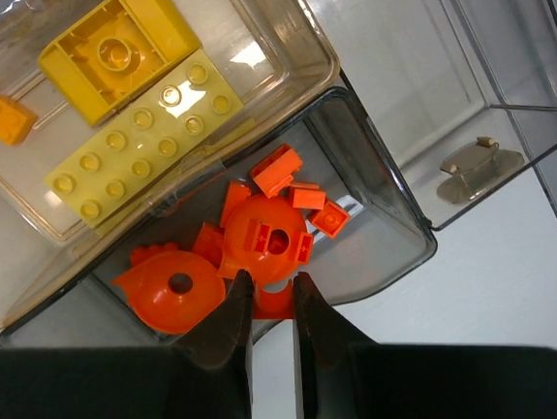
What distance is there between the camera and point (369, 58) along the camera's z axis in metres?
0.189

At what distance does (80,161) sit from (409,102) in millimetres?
163

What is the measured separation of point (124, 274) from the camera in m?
0.184

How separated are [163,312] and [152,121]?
0.094 metres

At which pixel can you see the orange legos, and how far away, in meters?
[265,240], 0.181 meters

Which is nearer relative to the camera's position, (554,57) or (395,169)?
(395,169)

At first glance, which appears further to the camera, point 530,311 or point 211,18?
point 530,311

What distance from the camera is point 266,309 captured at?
0.408 feet

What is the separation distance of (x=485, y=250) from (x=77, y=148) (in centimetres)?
23.7

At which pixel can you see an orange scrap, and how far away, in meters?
(273,301), 0.126 meters

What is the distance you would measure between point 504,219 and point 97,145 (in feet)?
0.752

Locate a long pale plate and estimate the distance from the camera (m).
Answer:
[143,141], 0.174 m

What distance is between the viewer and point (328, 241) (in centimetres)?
21.1

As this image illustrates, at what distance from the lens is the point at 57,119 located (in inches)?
6.95

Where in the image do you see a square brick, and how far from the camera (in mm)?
(120, 49), 157 mm

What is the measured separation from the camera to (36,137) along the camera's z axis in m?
0.178

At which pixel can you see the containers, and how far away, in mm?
[391, 233], 178 mm

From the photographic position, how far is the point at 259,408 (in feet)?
0.806

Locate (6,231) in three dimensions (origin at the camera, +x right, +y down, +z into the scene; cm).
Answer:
(-12.5, 1.0, 17.3)

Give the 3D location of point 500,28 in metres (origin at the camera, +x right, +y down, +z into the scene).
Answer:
(0.115, -0.094, 0.198)

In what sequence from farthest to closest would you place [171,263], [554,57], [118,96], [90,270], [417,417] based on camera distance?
[554,57]
[171,263]
[118,96]
[90,270]
[417,417]

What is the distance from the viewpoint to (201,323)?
0.304ft
